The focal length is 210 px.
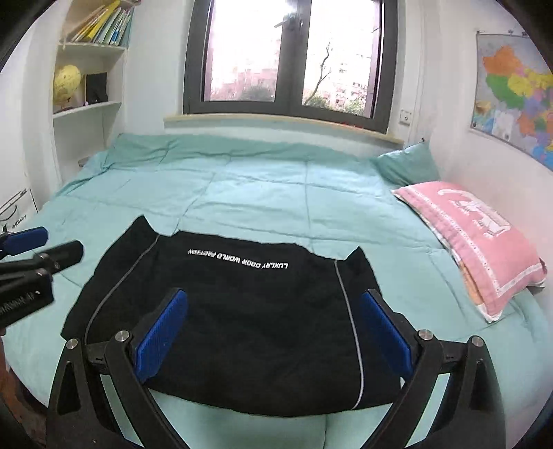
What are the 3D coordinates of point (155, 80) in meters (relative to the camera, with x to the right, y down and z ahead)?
(-0.669, -0.855, 0.839)

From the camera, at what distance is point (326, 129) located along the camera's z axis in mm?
1016

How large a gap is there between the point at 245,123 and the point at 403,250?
0.942 metres

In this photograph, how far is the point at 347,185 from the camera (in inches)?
34.29

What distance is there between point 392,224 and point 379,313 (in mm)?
669

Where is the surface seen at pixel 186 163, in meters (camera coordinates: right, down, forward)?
(-0.411, -0.317, 0.903)

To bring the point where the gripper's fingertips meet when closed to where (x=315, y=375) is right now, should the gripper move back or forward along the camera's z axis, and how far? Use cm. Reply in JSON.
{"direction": "forward", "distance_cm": 11.0}

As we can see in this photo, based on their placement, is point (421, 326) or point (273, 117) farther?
point (273, 117)

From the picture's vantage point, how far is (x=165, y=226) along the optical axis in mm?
540

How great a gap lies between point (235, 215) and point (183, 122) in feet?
2.551

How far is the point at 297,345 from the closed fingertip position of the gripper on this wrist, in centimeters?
20.6

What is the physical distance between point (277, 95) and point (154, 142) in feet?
2.402

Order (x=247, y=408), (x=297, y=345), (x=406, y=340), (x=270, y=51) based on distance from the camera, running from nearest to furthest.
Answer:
(x=406, y=340)
(x=247, y=408)
(x=297, y=345)
(x=270, y=51)

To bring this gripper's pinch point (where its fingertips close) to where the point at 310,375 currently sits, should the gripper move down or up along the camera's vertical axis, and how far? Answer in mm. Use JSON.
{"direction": "down", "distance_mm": 160}

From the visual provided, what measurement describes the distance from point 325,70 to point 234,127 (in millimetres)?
626

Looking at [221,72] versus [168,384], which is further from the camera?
[221,72]

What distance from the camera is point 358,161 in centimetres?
101.7

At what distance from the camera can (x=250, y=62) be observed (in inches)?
36.27

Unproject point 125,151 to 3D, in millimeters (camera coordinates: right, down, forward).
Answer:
(-836, -451, 926)

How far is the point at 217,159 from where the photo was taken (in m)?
0.959

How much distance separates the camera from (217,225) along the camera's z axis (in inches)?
22.36

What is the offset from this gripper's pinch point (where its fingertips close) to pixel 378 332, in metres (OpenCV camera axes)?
(0.052, 0.014, -0.039)

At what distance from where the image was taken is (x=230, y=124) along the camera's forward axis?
1.012 m

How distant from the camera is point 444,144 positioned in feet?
2.552

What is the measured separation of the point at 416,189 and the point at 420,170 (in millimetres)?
155

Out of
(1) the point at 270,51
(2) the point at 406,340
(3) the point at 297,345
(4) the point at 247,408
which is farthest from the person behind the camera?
(1) the point at 270,51
